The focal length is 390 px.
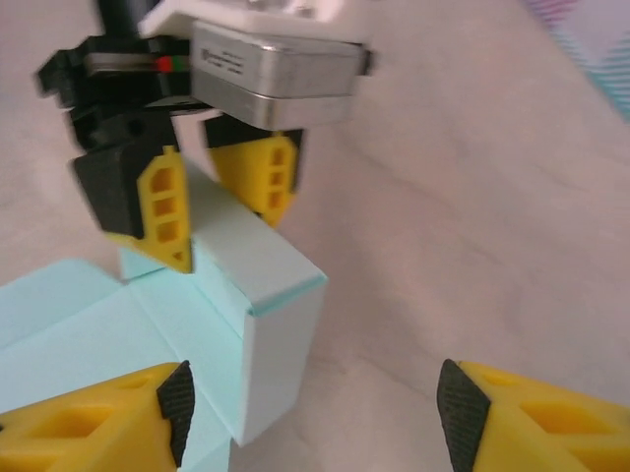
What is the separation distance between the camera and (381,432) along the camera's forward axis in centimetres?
27.7

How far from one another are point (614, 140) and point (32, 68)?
63.5 centimetres

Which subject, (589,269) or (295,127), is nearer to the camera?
(295,127)

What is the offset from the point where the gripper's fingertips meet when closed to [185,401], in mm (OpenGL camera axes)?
(-30, -3, 4)

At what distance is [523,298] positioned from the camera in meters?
0.335

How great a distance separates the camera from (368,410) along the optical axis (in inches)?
11.12

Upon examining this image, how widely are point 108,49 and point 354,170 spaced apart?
10.61 inches

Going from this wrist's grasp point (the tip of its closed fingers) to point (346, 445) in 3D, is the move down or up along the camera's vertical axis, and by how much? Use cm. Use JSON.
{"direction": "down", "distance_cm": 11.2}

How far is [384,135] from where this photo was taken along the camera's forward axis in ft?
1.317

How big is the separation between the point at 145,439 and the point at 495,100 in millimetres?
485

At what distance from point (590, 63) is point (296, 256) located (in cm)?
55.1

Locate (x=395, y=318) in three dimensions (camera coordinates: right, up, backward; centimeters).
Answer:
(6.9, -6.6, -31.6)

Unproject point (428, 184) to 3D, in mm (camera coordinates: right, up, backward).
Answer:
(116, 52, -379)

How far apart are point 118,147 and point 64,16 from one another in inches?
16.65

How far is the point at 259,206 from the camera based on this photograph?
7.90 inches

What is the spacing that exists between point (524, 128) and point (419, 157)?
0.137 meters

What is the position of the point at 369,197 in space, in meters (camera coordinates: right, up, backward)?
(0.056, 0.038, -0.365)

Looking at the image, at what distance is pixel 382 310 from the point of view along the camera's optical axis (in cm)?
31.8

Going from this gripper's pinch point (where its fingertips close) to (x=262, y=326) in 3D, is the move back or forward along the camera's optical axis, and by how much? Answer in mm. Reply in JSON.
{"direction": "forward", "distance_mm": 58}

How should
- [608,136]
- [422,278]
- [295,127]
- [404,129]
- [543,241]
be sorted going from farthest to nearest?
[608,136] > [404,129] > [543,241] > [422,278] > [295,127]

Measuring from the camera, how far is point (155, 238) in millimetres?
158

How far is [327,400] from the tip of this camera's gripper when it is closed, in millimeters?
208

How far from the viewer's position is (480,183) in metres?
0.387

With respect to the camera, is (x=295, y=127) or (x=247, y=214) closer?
(x=295, y=127)

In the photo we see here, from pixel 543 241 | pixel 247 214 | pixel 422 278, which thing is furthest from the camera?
pixel 543 241

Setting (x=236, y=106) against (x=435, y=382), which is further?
(x=435, y=382)

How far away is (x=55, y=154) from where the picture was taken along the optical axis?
0.352 meters
